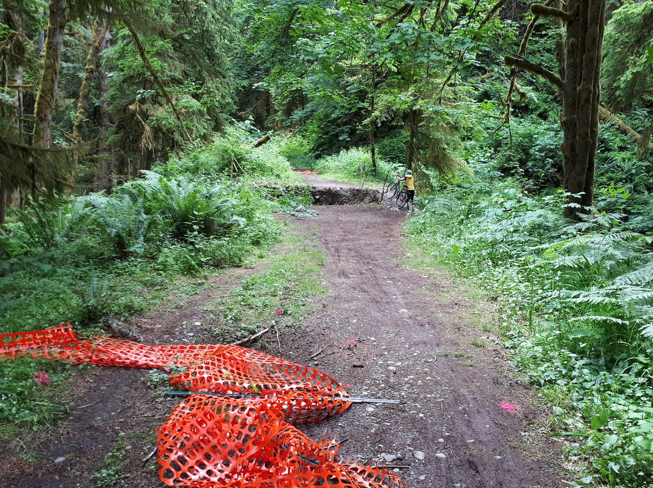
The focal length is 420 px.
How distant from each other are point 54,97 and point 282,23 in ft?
33.8

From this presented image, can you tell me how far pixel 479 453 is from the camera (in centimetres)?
289

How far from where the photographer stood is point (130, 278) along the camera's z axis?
6.02 metres

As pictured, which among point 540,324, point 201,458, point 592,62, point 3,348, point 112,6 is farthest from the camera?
point 592,62

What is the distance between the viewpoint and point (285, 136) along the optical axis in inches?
1130

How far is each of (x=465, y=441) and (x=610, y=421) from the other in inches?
39.6

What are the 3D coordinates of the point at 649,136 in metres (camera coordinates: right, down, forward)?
(6.94, -2.32, 9.01)

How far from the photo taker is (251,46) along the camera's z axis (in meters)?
18.4

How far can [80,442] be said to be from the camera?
2.82m

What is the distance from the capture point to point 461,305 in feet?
18.8

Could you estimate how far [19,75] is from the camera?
44.8 ft

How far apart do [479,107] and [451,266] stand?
5.75 m

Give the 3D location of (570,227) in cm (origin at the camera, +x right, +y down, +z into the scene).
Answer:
(356, -24, 611)

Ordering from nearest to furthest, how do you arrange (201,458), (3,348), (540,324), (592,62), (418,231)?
(201,458)
(3,348)
(540,324)
(592,62)
(418,231)

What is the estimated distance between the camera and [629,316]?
11.9ft

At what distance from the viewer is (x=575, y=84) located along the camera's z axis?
24.9 ft

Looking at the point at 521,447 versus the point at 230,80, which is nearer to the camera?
the point at 521,447

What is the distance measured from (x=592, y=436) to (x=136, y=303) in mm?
4794

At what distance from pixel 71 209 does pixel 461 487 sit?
297 inches

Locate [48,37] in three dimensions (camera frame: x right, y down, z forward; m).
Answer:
(-5.36, -3.99, 8.08)

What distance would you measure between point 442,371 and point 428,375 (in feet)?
0.54

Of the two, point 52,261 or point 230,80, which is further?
point 230,80

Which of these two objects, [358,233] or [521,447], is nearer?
[521,447]
